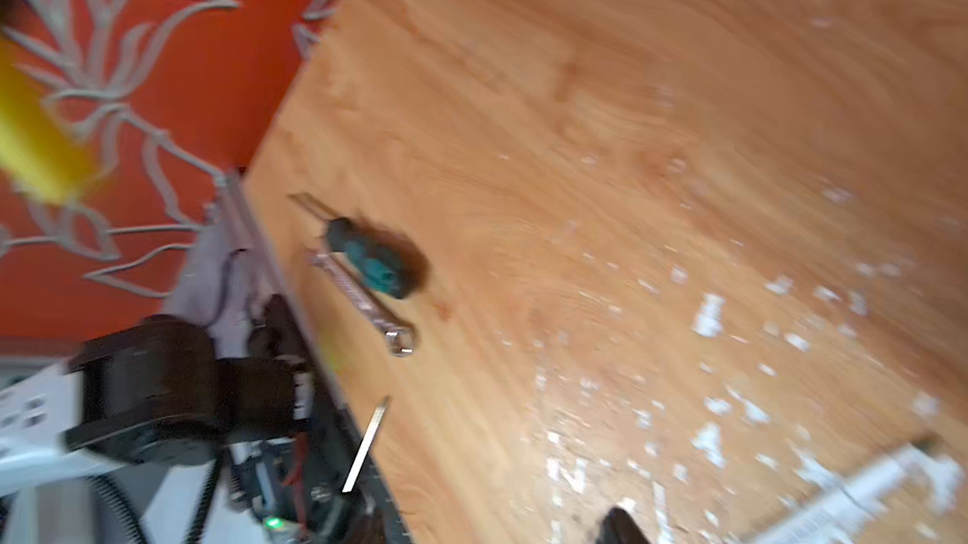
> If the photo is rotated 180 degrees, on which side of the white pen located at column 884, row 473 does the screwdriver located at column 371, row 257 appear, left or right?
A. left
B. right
B. right
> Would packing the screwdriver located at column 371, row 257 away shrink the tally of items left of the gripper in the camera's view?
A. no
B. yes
B. yes
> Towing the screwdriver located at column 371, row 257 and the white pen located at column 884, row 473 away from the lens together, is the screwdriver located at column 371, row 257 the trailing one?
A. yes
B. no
B. no
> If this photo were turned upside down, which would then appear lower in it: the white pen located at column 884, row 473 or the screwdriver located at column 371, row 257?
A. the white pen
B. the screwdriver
B. the screwdriver
